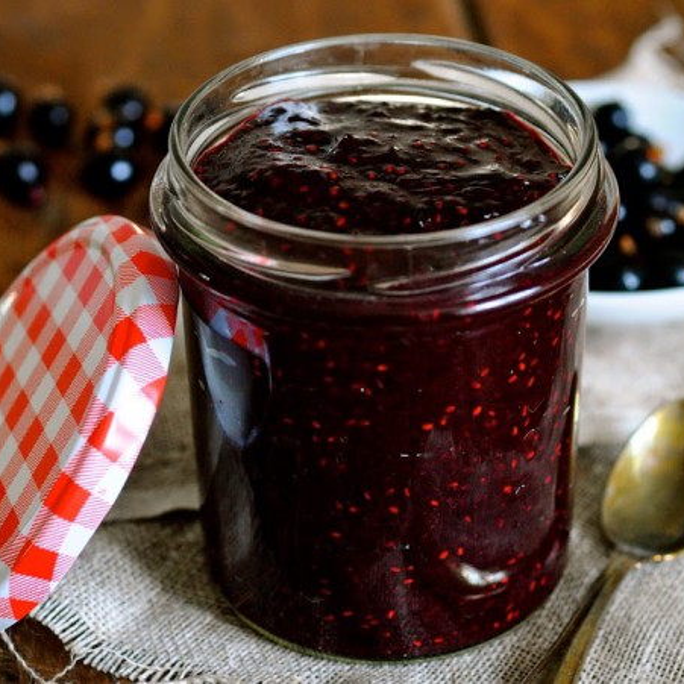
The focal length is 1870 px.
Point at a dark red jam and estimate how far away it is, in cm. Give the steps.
Position in the image: (382, 393)
Edges: (369, 106), (392, 657)
Span in pixels = √((392 - 369)² + (657 - 106)²) = 551 px
True span ≈ 9.6 cm
Depth = focal length × true span / span in pixels = 1870 × 9.6 / 551 = 32.6 cm
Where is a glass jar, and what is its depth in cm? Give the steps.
Position in the image: (384, 367)
Edges: (384, 658), (389, 35)
Span in pixels = √((389 - 384)² + (658 - 35)²) = 623 px
True span ≈ 10.8 cm
Depth = focal length × true span / span in pixels = 1870 × 10.8 / 623 = 32.4 cm
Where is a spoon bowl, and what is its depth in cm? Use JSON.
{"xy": [668, 480], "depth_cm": 38.5}
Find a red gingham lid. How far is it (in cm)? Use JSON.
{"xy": [41, 426], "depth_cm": 34.3}
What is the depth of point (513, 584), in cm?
34.7
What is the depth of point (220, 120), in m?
0.349
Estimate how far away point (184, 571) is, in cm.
37.0
